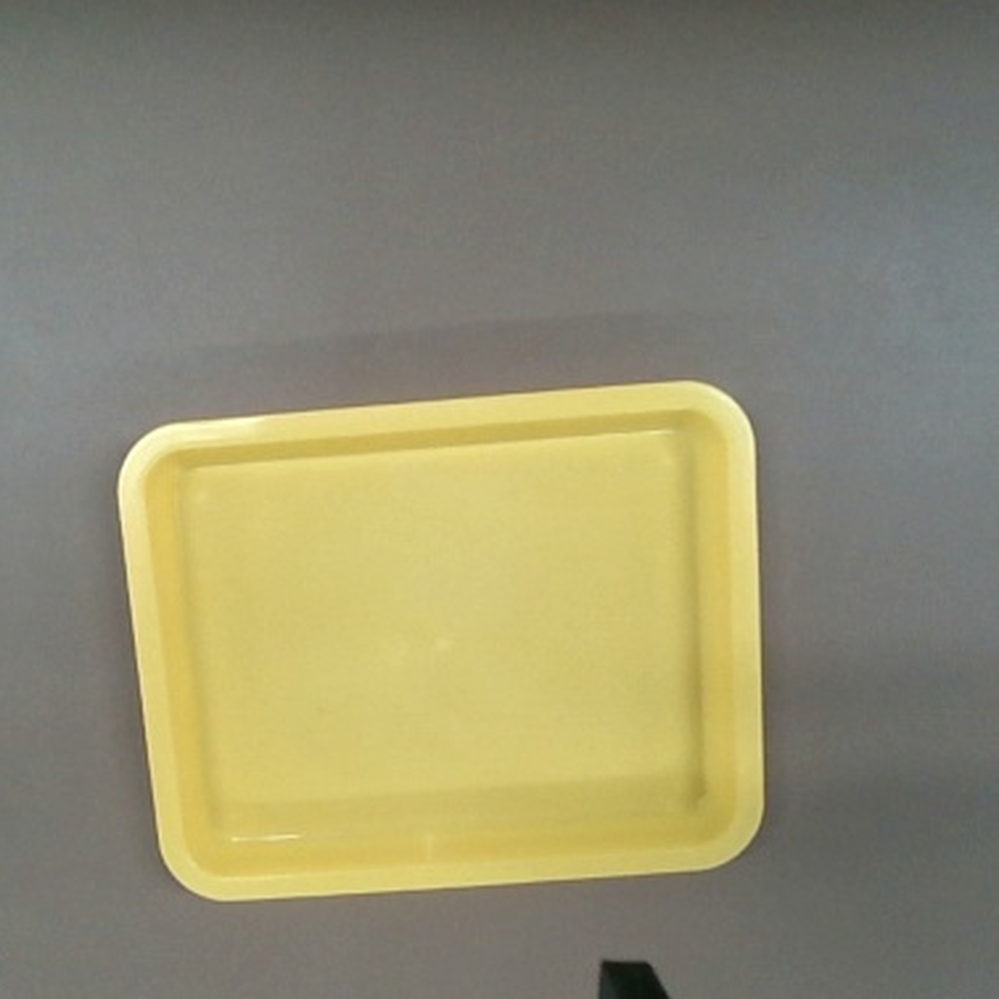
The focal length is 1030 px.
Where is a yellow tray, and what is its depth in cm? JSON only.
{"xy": [450, 632], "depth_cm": 57.0}
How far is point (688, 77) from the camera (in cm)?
52.5
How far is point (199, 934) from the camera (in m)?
0.60
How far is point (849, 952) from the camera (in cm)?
59.0
